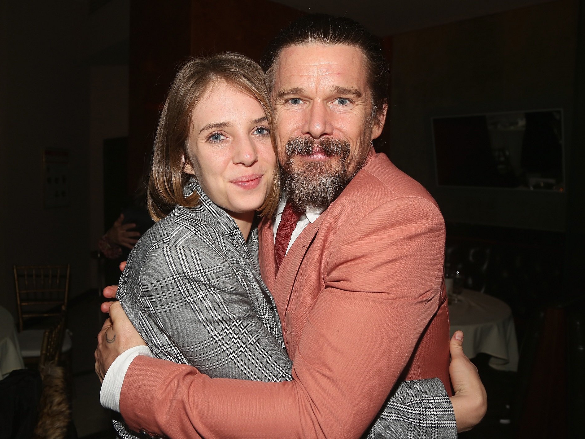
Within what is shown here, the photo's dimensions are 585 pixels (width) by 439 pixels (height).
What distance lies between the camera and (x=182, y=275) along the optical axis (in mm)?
1155

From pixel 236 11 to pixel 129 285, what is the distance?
3854mm

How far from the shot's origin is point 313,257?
4.14 ft

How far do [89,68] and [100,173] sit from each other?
1713 millimetres

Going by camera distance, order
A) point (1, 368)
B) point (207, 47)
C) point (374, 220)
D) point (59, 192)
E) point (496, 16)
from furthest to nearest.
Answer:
point (59, 192) > point (496, 16) > point (207, 47) > point (1, 368) > point (374, 220)

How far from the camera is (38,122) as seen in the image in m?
6.43

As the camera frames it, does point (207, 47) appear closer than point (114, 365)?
No

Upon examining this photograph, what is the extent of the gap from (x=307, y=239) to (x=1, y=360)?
9.29ft

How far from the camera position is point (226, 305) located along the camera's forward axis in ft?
3.79

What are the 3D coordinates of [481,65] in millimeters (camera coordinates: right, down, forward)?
(2352, -1914, 5773)

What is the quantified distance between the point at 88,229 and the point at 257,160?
7176mm

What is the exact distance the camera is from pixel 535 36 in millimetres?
5293

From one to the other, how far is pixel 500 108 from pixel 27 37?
6.19 m

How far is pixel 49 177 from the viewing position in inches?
262

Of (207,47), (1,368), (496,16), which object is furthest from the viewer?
(496,16)

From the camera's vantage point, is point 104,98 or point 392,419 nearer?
point 392,419

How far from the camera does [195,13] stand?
4261mm

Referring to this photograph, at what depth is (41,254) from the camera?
663 cm

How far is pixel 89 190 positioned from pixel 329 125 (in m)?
7.29

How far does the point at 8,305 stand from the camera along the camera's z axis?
19.5 ft

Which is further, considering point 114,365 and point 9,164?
point 9,164

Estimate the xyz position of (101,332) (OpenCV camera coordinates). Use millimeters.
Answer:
(-591, 350, 1426)

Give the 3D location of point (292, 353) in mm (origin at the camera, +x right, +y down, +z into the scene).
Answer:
(0, 378, 1307)
